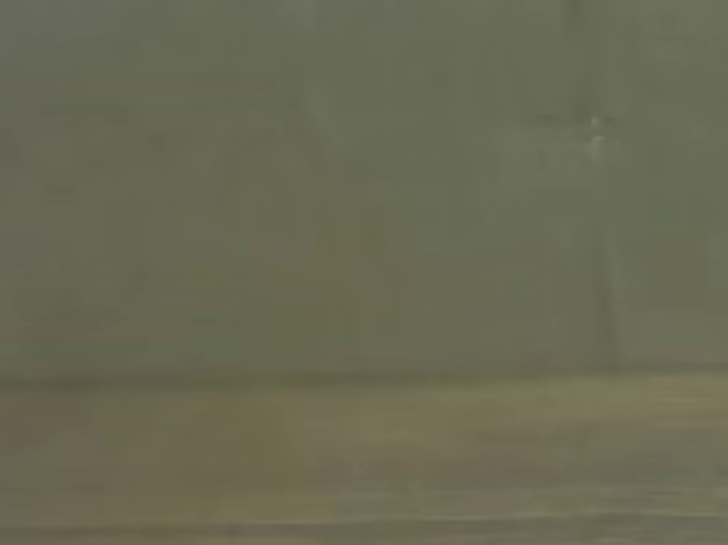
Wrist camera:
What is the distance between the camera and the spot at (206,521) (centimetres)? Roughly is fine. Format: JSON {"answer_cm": 56}
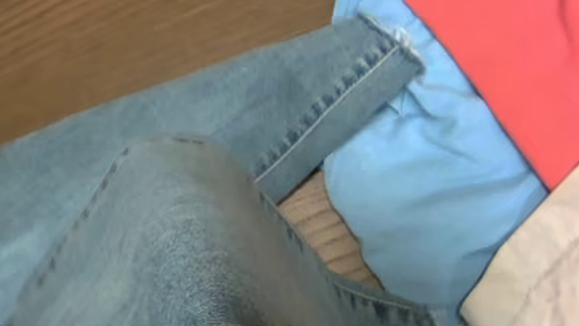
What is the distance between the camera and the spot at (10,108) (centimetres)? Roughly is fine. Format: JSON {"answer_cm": 38}
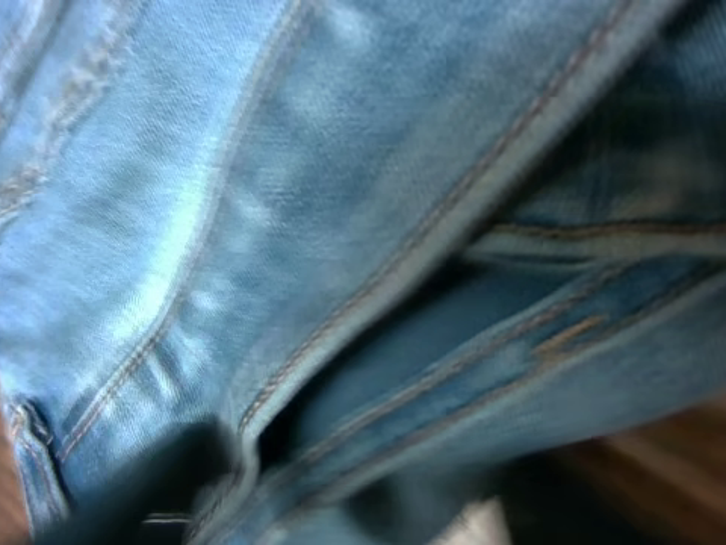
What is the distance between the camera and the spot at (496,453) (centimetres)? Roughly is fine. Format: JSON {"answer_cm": 9}
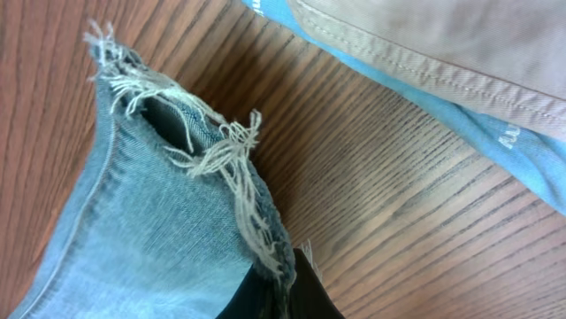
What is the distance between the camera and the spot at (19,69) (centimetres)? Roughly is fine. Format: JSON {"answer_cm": 17}
